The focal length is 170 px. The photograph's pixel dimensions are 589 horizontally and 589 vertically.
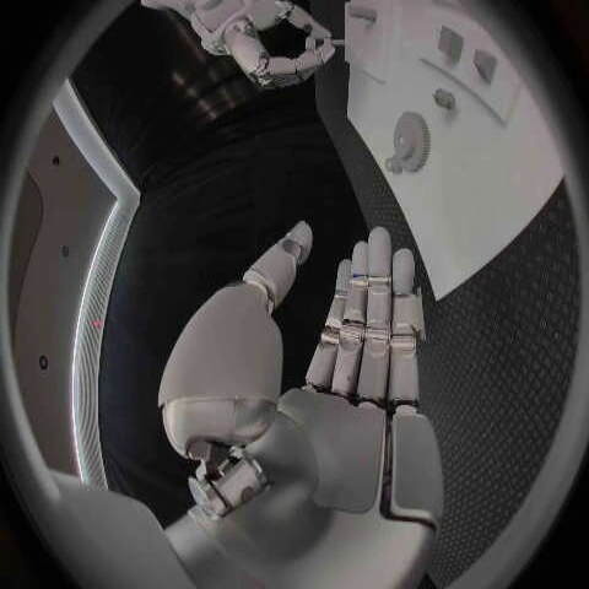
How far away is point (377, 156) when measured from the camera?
0.22 m

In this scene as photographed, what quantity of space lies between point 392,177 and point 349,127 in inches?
7.49

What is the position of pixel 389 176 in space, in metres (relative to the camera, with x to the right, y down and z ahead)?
(0.140, -0.143, 0.206)

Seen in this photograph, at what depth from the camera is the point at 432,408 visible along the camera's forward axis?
16.7 cm

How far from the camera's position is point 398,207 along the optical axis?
212mm

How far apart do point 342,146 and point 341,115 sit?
2.63 inches

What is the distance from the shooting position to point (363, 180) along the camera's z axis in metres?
0.30

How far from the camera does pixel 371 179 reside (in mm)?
272

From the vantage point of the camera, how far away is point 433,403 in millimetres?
165

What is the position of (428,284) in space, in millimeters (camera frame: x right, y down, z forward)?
(168, -10, 173)

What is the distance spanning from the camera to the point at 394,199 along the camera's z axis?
217 mm

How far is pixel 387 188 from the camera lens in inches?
8.99

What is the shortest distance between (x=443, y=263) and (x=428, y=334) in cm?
8.4

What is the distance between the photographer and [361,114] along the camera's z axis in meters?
0.23

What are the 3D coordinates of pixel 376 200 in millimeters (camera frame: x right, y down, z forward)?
(149, -141, 274)
